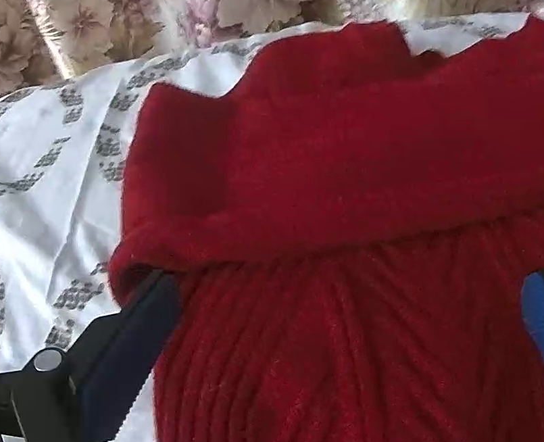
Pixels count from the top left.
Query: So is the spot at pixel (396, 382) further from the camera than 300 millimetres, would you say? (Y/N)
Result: N.
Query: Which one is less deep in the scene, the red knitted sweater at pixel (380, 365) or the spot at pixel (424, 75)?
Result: The red knitted sweater at pixel (380, 365).
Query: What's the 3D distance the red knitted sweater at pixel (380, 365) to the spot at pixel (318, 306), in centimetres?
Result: 3.8 centimetres.
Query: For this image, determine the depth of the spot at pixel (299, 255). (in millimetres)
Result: 191 millimetres.
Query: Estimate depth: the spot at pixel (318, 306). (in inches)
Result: 7.1 inches.
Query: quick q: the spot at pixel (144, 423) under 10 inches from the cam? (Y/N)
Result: Y.
